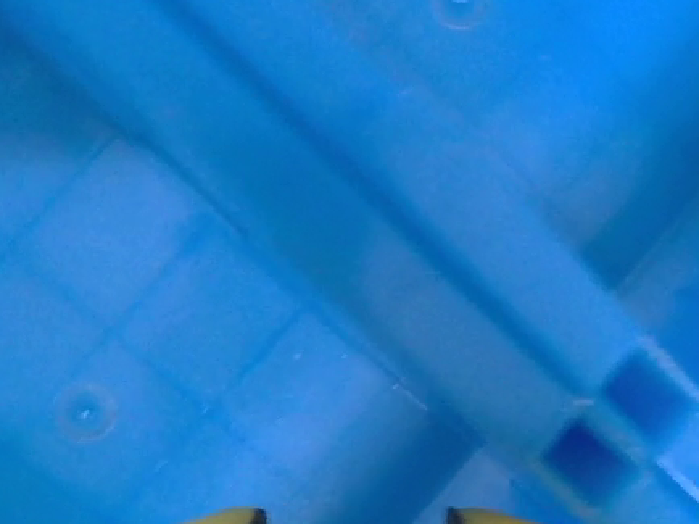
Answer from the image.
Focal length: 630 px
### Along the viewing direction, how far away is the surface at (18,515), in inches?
6.5

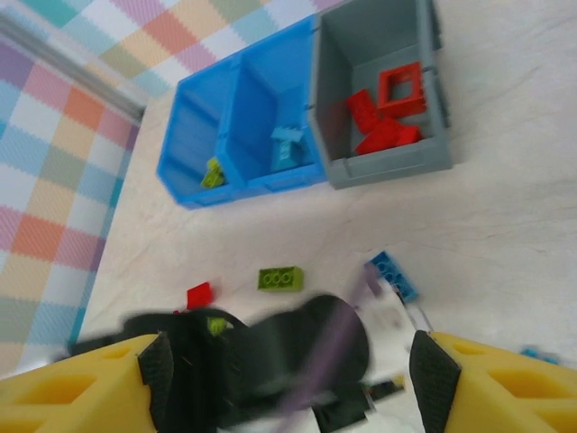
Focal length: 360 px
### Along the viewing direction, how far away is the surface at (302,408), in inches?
8.1

